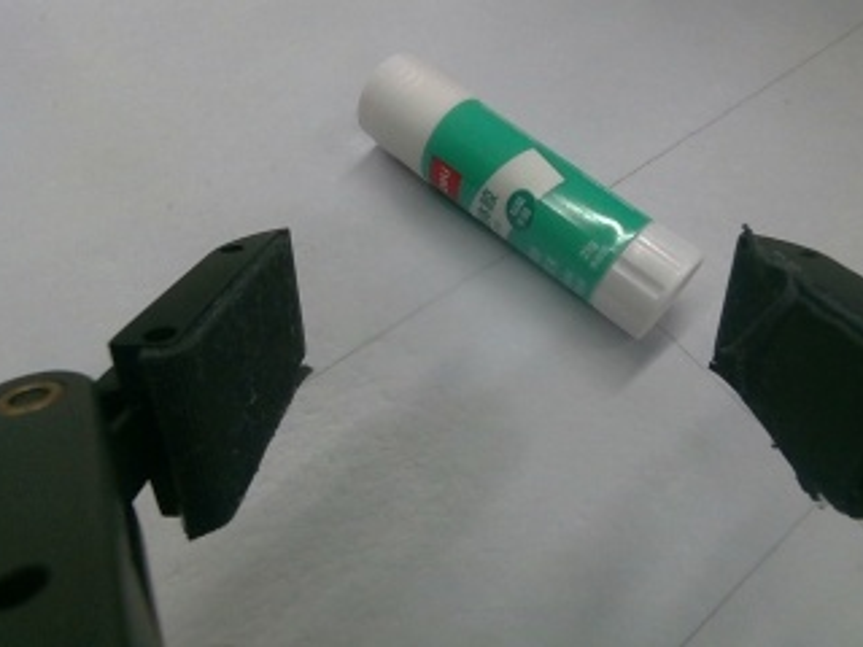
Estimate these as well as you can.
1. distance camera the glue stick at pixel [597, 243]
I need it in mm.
The camera is 132 millimetres from the glue stick at pixel [597, 243].
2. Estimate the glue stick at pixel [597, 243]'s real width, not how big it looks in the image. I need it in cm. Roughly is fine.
Close to 2 centimetres.
